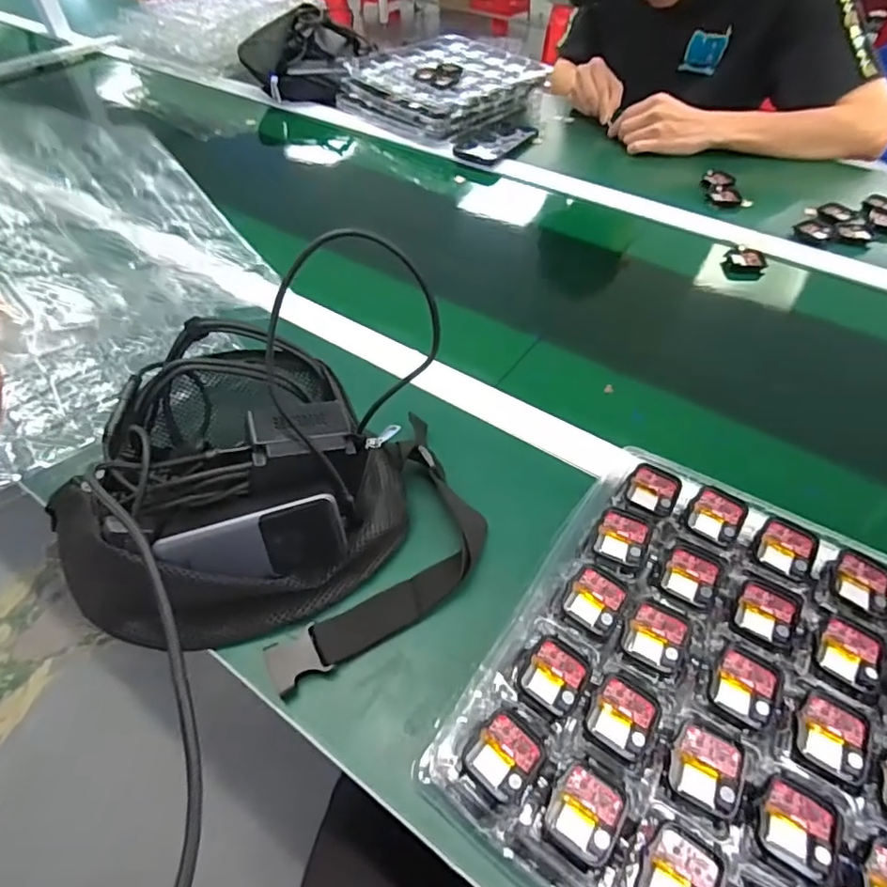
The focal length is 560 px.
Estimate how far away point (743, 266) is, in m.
0.701
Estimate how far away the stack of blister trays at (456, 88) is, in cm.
103.2
